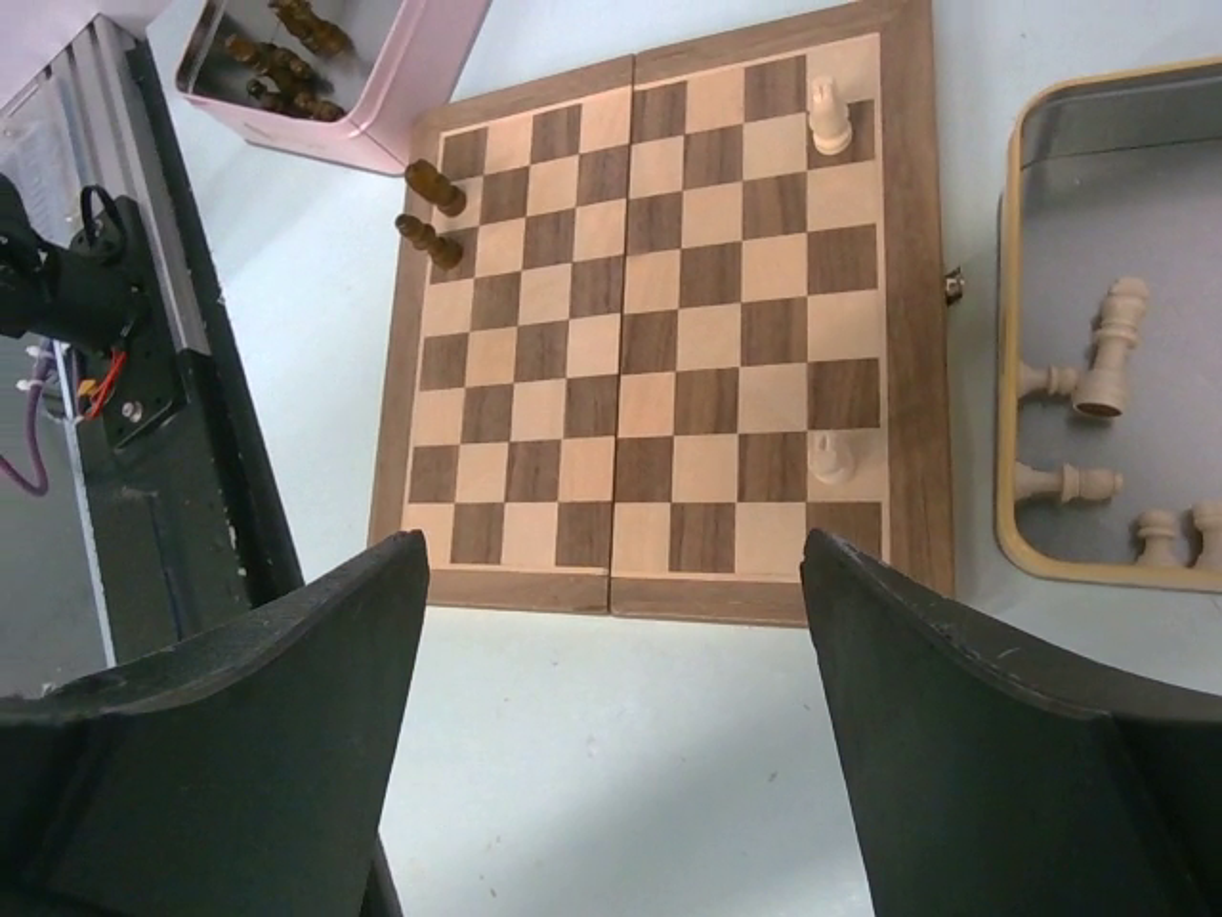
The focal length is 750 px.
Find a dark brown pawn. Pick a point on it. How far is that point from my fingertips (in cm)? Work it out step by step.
Where the fingertips would meet: at (613, 547), depth ≈ 14.9 cm
Dark brown pawn: at (443, 249), depth ≈ 39.8 cm
Forward = object depth − fingertip depth = 39.8 − 14.9 = 24.9 cm
Right of the fingertips ≈ -9.2 cm
Down from the fingertips ≈ -13.1 cm
Straight-line distance = √(forward² + right² + down²) = √(24.9² + (-9.2)² + (-13.1)²) = 29.6 cm
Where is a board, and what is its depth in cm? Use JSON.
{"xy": [684, 295], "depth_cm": 34.9}
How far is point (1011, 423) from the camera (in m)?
0.258
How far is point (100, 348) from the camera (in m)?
0.522
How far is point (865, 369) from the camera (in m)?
0.311
